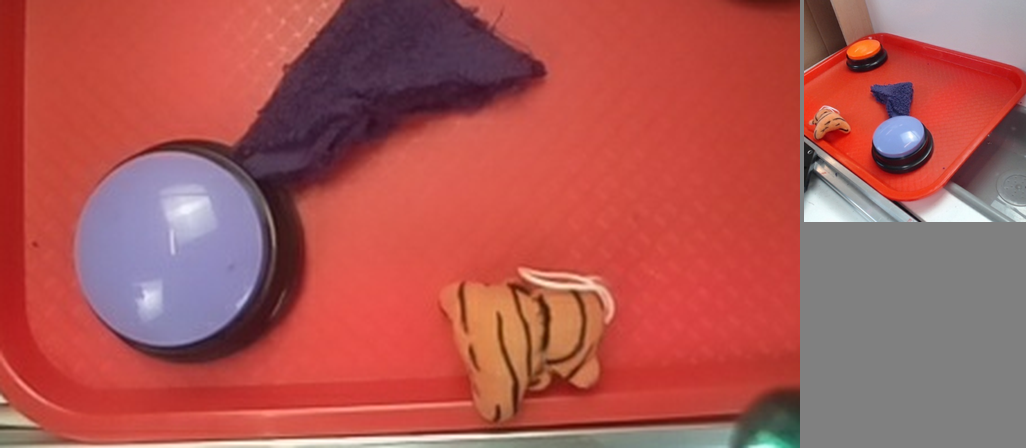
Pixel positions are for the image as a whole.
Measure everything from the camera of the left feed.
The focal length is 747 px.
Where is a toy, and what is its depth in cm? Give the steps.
Pixel: (526, 334)
Edge pixels: (462, 359), (614, 308)
Size in pixels = sqrt((614 - 462)^2 + (359 - 308)^2) = 160 px
Physical size: about 5.9 cm
Distance from the camera = focal length * physical size / size in pixels = 747 * 5.9 / 160 = 27.5 cm
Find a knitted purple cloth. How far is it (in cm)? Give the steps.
Pixel: (368, 86)
Edge pixels: (341, 3), (396, 127)
Size in pixels = sqrt((396 - 341)^2 + (127 - 3)^2) = 136 px
Physical size: about 5.1 cm
Distance from the camera = focal length * physical size / size in pixels = 747 * 5.1 / 136 = 28.0 cm
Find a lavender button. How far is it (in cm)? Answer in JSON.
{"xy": [177, 251], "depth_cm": 26.2}
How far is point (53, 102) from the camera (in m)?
0.299
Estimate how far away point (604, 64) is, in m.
0.305
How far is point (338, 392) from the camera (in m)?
0.289
